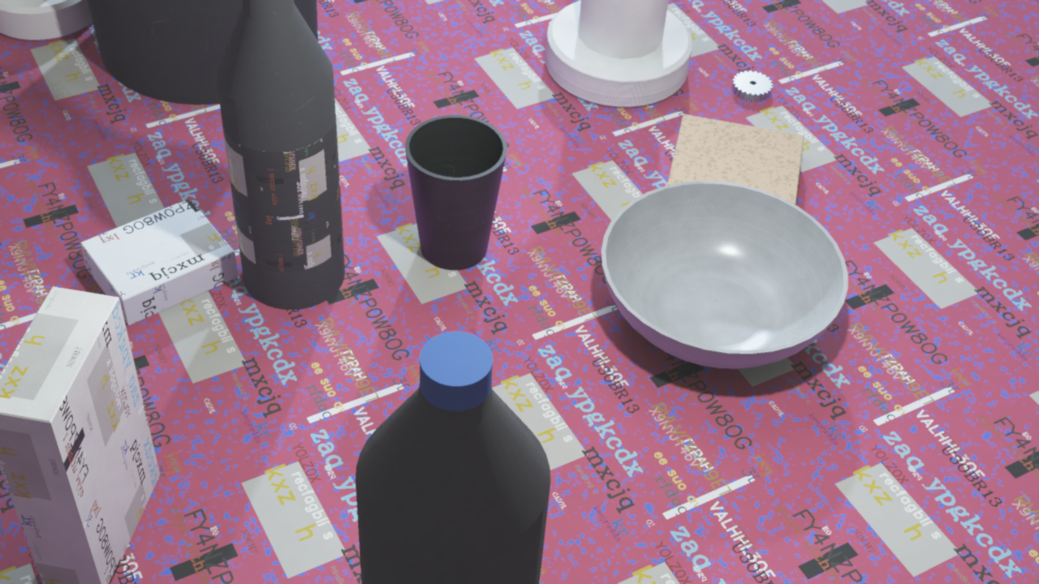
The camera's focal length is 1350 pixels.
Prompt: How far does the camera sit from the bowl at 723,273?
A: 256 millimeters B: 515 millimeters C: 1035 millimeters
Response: C: 1035 millimeters

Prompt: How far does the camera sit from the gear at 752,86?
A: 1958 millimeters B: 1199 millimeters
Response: B: 1199 millimeters

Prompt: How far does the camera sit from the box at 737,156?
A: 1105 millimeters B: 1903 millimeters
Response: A: 1105 millimeters

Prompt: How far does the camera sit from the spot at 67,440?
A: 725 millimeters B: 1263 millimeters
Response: A: 725 millimeters

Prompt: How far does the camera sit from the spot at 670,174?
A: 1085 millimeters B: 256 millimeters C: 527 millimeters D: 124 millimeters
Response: A: 1085 millimeters

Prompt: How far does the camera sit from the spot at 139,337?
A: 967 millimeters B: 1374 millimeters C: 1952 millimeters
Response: A: 967 millimeters

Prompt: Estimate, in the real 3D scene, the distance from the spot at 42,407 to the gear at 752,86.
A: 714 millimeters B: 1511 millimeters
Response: A: 714 millimeters

